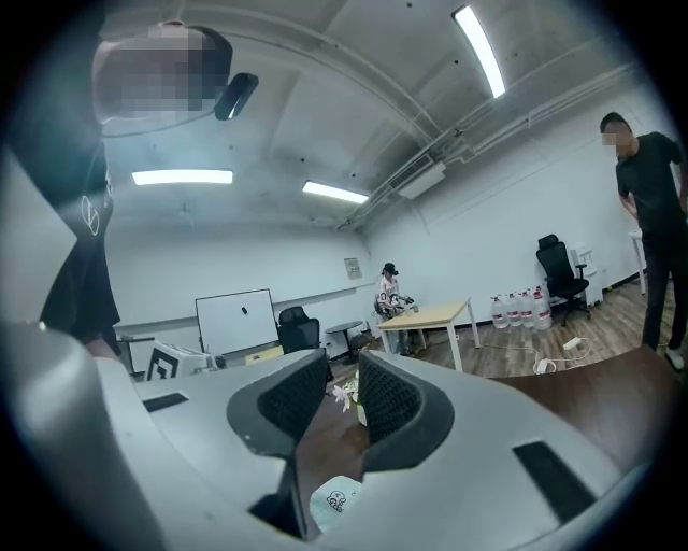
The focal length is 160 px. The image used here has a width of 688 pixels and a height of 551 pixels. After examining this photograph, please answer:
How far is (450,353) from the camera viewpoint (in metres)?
1.981

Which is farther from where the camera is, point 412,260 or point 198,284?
point 412,260

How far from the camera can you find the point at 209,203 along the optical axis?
2355mm

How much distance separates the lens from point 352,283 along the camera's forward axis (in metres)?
3.981

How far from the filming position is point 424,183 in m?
2.678

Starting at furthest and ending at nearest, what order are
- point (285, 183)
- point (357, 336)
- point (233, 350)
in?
point (357, 336), point (285, 183), point (233, 350)

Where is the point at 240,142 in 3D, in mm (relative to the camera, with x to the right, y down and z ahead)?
(-1405, -1781, 1648)

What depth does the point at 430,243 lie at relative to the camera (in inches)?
123.70

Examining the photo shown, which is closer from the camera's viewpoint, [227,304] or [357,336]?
[227,304]

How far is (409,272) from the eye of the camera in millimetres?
3621

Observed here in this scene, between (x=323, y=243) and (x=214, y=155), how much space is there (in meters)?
2.774

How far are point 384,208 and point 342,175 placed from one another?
152.7 centimetres

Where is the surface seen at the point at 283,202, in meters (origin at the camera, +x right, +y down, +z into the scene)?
(-1.235, -1.447, 3.114)

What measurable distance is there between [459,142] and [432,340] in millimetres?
3500

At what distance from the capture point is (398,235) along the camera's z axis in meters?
3.764

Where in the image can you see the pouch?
(337, 500)

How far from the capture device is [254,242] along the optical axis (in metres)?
2.988

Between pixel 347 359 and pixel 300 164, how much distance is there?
12.124 ft
